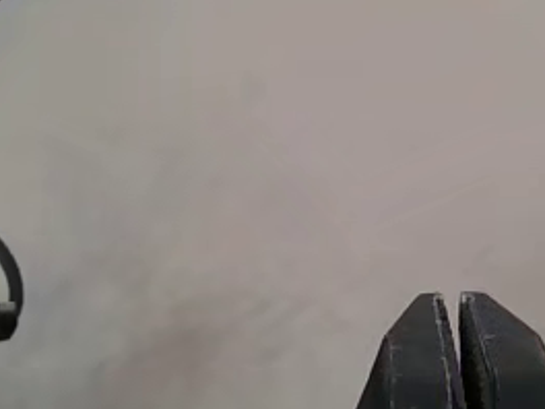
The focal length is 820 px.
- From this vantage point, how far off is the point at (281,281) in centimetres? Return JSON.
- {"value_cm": 30.0}
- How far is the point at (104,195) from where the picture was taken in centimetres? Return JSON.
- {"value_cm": 40.5}
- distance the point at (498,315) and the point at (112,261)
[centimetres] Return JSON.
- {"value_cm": 29.6}
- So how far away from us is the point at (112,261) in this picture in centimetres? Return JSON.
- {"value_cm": 36.9}
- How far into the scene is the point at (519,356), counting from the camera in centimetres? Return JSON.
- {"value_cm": 8.1}
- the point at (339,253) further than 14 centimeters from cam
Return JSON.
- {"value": true}
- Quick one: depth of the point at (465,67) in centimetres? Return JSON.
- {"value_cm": 31.2}
